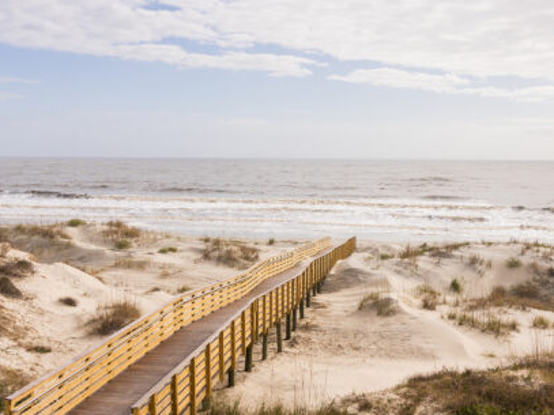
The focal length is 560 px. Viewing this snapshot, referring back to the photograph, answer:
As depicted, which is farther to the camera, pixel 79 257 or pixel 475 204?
pixel 475 204

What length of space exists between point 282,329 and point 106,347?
816 centimetres

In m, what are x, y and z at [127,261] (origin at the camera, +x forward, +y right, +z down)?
(27.56, -7.11, 2.59)

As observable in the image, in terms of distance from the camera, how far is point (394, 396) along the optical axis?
1164 cm

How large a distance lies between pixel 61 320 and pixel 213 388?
23.2 feet

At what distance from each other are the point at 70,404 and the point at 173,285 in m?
14.2

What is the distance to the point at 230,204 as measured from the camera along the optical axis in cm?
6570

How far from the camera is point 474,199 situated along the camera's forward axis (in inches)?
2871

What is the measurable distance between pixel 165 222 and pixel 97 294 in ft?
99.3

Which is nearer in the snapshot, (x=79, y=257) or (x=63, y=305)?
(x=63, y=305)

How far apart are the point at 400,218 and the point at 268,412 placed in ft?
156

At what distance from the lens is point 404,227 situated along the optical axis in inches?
1922

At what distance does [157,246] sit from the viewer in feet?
106

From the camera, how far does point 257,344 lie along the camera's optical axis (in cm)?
1681

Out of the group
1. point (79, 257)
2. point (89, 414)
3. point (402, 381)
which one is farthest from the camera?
point (79, 257)

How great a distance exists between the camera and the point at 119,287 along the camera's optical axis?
22.2 m

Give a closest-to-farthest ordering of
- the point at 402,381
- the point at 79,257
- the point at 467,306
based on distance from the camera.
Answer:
the point at 402,381 < the point at 467,306 < the point at 79,257

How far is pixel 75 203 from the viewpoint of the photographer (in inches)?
2601

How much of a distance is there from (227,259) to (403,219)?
95.6 ft

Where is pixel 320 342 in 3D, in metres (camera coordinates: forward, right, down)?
(17.14, 1.34, 4.06)

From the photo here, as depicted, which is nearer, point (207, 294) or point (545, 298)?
point (207, 294)

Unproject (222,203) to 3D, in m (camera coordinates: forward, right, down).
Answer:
(67.14, -6.35, -0.49)

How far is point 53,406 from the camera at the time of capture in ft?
30.3
